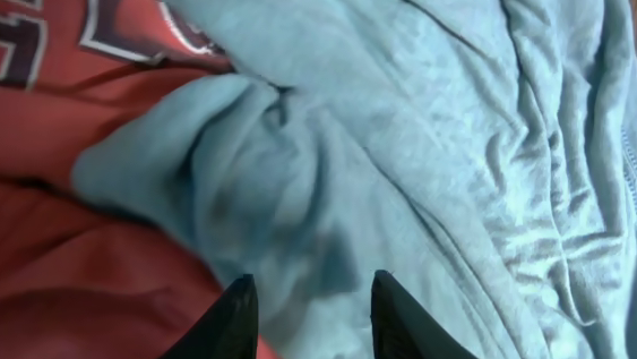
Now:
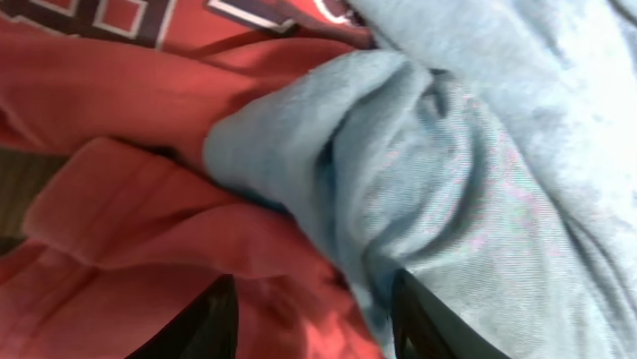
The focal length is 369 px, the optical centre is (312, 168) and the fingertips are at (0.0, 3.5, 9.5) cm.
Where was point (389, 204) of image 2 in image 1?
[245, 204]
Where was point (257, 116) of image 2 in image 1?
[118, 140]
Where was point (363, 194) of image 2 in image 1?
[220, 197]
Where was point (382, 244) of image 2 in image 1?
[243, 238]
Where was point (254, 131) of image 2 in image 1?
[117, 154]
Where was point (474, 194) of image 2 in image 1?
[320, 187]
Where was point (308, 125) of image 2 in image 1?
[161, 144]
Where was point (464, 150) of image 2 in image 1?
[306, 151]
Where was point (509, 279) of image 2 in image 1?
[360, 254]
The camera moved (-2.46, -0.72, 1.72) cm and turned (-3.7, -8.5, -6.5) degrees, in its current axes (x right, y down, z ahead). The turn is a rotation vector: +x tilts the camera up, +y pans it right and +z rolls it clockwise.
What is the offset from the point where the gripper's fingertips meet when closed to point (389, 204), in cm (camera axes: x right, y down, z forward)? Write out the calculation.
In image 1: (245, 204)
Lens distortion: small
With the camera's turn undone = (245, 204) rotated by (3.7, 8.5, 6.5) degrees = (298, 175)
Disparity in x = 298 − 389 = -91 px
Pixels from centre = 298 − 312 = -14 px
Depth = (focal length × move right − pixels from centre × move ahead) ÷ disparity = (369 × (-2.46) − (-14) × 1.72) ÷ (-91) = (-907.74 − (-24.08)) ÷ (-91) = -883.66 ÷ (-91) = 9.7 cm
Right of the camera = (x − centre x) × depth ÷ focal length = (389 − 312) × 9.7 ÷ 369 = 2.0 cm
Down from the camera = (y − centre y) × depth ÷ focal length = (204 − 168) × 9.7 ÷ 369 = 0.9 cm
Offset = (right, down, depth) − fingertips = (2.0, 0.9, 9.7) − (0.0, 3.5, 9.5) = (2.0, -2.6, 0.2) cm
Between the fingers? no
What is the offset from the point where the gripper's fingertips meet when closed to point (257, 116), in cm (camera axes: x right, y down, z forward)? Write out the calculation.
In image 1: (118, 140)
Lens distortion: small
With the camera's turn undone = (118, 140) rotated by (3.7, 8.5, 6.5) degrees = (187, 101)
Disparity in x = 187 − 257 = -70 px
Pixels from centre = 187 − 312 = -125 px
Depth = (focal length × move right − pixels from centre × move ahead) ÷ disparity = (369 × (-2.46) − (-125) × 1.72) ÷ (-70) = (-907.74 − (-215)) ÷ (-70) = -692.74 ÷ (-70) = 9.9 cm
Right of the camera = (x − centre x) × depth ÷ focal length = (257 − 312) × 9.9 ÷ 369 = -1.5 cm
Down from the camera = (y − centre y) × depth ÷ focal length = (116 − 168) × 9.9 ÷ 369 = -1.4 cm
Offset = (right, down, depth) − fingertips = (-1.5, -1.4, 9.9) − (0.0, 3.5, 9.5) = (-1.5, -4.9, 0.4) cm
Between the fingers? no
